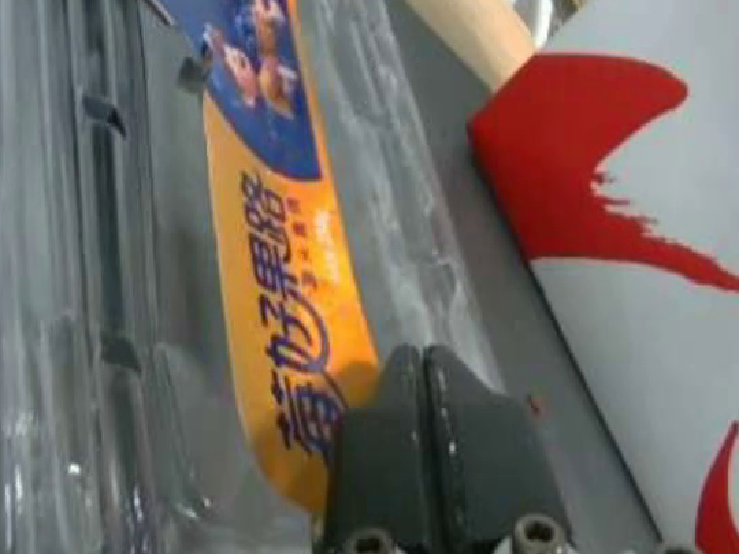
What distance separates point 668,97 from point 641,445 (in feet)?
0.414

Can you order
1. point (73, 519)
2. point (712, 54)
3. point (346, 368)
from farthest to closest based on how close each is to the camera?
point (712, 54) > point (346, 368) > point (73, 519)

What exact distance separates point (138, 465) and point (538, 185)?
261 mm

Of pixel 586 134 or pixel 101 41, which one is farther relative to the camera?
pixel 586 134

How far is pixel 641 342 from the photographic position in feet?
1.050

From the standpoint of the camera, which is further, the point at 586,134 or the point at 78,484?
the point at 586,134

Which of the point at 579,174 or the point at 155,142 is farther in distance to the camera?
the point at 579,174

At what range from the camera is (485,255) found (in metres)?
0.318

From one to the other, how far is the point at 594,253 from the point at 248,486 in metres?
0.238

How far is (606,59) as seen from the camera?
1.072ft

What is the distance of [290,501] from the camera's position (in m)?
0.134

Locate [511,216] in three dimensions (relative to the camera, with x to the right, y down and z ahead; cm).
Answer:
(7.4, -2.3, 35.8)

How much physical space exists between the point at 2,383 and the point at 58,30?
0.241 feet

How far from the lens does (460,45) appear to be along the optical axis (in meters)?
0.471

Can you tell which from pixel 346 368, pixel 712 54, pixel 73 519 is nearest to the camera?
pixel 73 519

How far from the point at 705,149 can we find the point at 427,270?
0.446ft

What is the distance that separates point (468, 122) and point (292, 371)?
0.248 meters

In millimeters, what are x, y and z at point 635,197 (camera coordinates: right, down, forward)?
(125, -28, 317)

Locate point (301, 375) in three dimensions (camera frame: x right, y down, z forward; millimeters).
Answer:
(-16, 17, 145)

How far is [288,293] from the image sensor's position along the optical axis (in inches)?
5.95

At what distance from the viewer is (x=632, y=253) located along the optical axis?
12.54 inches

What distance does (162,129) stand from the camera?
16.6 centimetres

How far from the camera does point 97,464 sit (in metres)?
0.122
